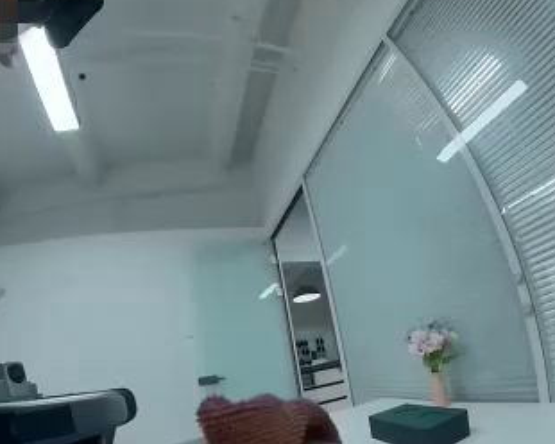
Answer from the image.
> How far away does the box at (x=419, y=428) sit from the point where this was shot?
The box at (x=419, y=428) is at a depth of 46.3 cm.
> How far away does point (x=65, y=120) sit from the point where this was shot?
Point (x=65, y=120) is at a depth of 163.4 cm.
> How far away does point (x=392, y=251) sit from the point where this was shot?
Point (x=392, y=251) is at a depth of 120.8 cm.
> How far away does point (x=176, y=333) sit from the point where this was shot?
Point (x=176, y=333) is at a depth of 208.4 cm.
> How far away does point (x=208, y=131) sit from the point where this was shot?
Point (x=208, y=131) is at a depth of 297.8 cm.
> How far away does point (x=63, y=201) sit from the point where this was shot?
Point (x=63, y=201) is at a depth of 249.7 cm.
